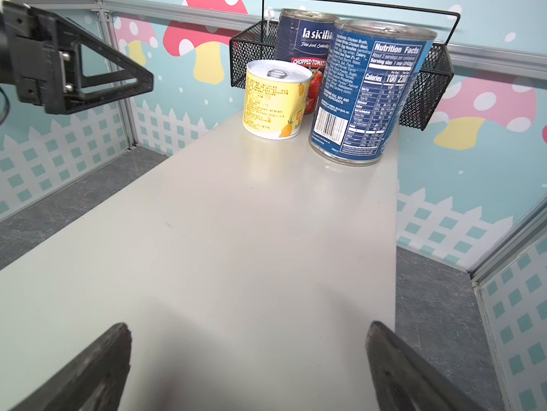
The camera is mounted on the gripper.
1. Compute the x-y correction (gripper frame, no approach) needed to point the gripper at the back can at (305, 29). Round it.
Move the gripper 7 cm right and 13 cm up.
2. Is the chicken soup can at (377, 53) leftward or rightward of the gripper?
The answer is right.
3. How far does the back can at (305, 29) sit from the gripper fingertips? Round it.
Roughly 32 cm.
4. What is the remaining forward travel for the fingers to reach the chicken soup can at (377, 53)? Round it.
About 16 cm along the axis.
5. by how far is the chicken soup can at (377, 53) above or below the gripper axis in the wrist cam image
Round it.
Around 10 cm up, I think.
